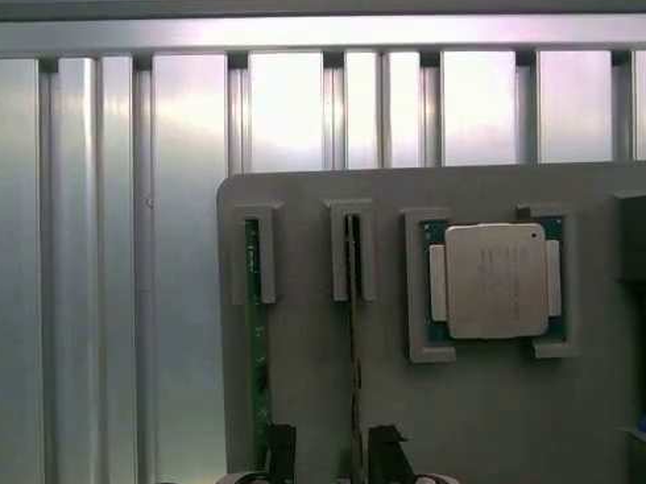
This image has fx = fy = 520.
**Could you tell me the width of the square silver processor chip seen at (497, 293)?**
Edge to edge, the square silver processor chip seen at (497, 293) spans 3.7cm.

